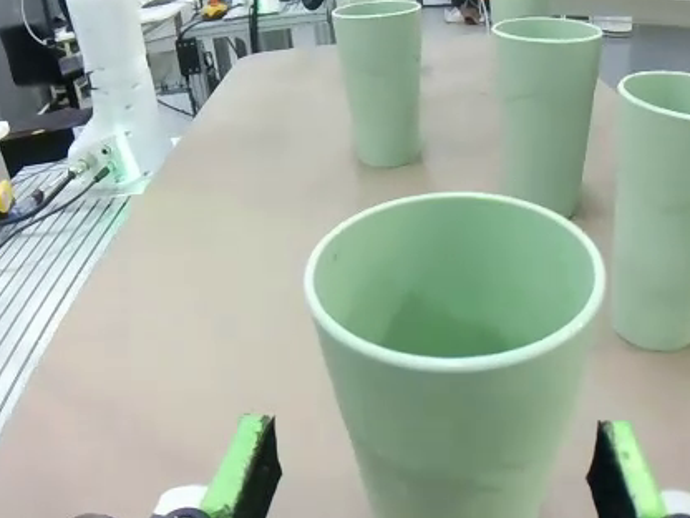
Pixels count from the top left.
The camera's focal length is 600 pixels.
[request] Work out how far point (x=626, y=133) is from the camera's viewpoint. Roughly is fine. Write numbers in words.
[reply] two hundred ninety-five millimetres
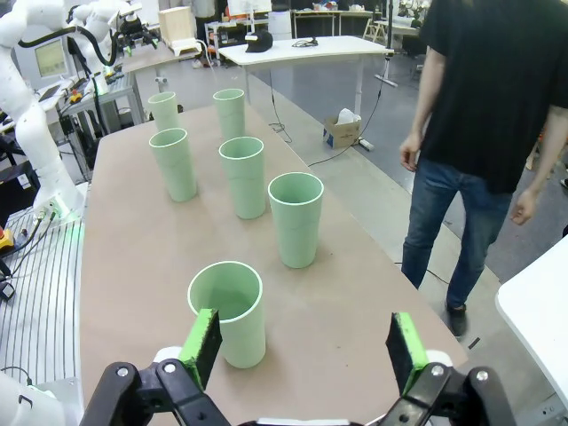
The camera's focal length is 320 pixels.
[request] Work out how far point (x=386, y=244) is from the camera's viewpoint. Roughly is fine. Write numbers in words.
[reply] one thousand eight hundred sixty-four millimetres
